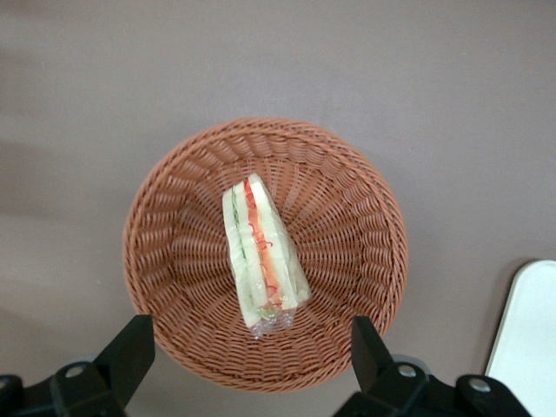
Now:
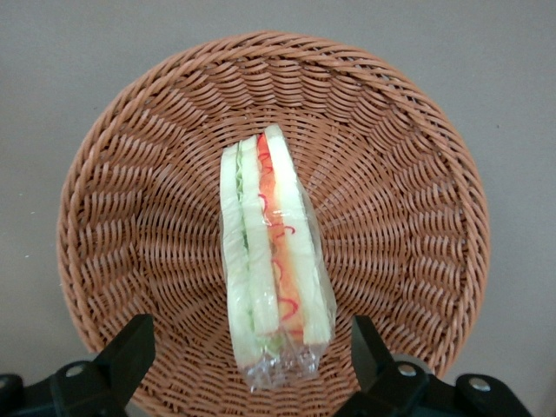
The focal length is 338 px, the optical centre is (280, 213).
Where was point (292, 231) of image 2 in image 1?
[271, 245]
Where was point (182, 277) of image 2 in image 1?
[206, 282]
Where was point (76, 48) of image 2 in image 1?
[114, 135]
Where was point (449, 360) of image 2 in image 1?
[392, 315]
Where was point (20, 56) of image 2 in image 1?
[78, 146]
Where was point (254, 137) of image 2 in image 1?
[242, 182]
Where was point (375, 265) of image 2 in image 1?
[338, 256]
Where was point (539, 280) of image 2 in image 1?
[460, 251]
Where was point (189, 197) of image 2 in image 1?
[204, 226]
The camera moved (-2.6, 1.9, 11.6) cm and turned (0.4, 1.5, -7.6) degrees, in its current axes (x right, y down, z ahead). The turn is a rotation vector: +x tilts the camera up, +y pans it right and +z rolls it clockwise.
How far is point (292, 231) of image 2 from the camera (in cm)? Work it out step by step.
Same point in image 1: (271, 245)
Lens distortion: small
With the camera's turn undone = (271, 245) rotated by (-0.4, -1.5, 7.6) degrees = (258, 245)
Disparity in x = 258 - 292 = -34 px
Pixels from centre = 258 - 280 = -22 px
Depth = (focal length * move right - pixels from centre * move ahead) / disparity = (338 * (-2.6) - (-22) * 11.6) / (-34) = (-878.8 - (-255.2)) / (-34) = -623.6 / (-34) = 18.3 cm
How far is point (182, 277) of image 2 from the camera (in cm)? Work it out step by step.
Same point in image 1: (206, 282)
Lens distortion: small
With the camera's turn undone = (206, 282) rotated by (-0.4, -1.5, 7.6) degrees = (188, 274)
Disparity in x = 188 - 182 = 6 px, too small to triangulate
Depth: about 27.4 cm
